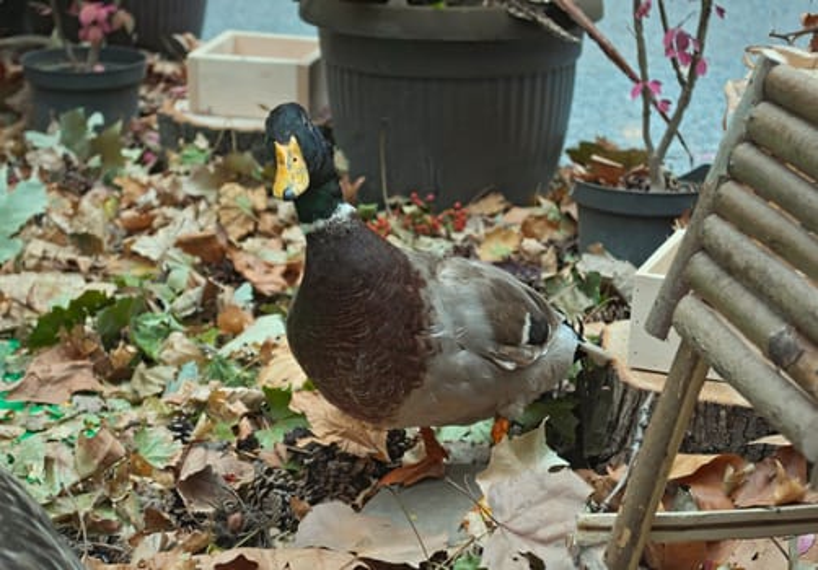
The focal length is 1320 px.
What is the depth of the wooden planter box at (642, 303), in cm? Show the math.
Opposite edges: (675, 230), (666, 373)
Actual span ≈ 24.4 cm
Apparent span = √((675 − 666)² + (373 − 230)²) = 143 px
Distance = focal length × actual span ÷ apparent span = 1320 × 24.4 ÷ 143 = 225.2 cm
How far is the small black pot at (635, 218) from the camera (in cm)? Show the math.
Opposite edges: (572, 198), (696, 198)
Actual span ≈ 30.3 cm
Apparent span = 696 − 572 = 124 px
Distance = focal length × actual span ÷ apparent span = 1320 × 30.3 ÷ 124 = 322.5 cm
